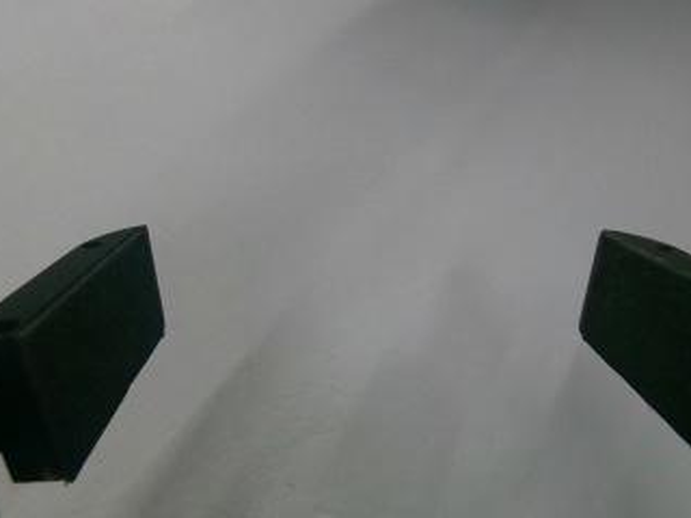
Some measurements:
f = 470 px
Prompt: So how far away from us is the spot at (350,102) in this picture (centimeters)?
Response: 18.8

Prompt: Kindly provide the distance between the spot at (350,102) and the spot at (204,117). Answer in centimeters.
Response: 5.9

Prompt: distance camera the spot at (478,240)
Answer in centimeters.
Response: 15.0

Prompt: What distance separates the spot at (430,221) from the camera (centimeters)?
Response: 15.5

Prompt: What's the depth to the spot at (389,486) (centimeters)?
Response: 11.0

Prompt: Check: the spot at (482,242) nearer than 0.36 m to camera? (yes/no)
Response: Yes.

